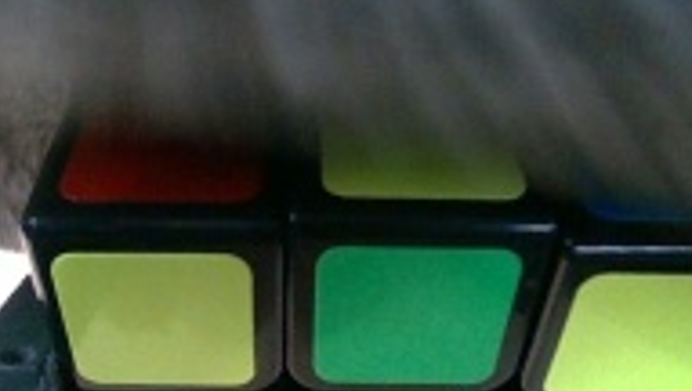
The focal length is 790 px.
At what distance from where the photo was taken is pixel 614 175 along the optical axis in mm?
70

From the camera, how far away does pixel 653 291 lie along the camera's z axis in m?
0.069

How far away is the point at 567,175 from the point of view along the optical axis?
2.81 inches

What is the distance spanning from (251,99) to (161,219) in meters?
0.014

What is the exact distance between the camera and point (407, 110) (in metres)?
0.070

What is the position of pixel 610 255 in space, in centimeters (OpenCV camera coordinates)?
(2.2, 0.5, 6.7)

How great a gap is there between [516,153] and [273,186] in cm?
2.2

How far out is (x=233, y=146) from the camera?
0.234ft

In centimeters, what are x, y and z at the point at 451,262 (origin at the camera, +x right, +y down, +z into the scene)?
(0.9, 0.6, 6.6)

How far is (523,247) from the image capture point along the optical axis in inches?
2.62

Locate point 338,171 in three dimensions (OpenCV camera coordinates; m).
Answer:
(-0.001, -0.002, 0.069)

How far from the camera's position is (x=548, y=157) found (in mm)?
71

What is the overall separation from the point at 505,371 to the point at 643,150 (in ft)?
0.076

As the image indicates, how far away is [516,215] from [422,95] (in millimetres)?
13

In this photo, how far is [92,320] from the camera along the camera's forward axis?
0.067m

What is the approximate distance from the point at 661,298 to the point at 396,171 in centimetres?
2.5

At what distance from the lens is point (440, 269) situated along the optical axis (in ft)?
0.219
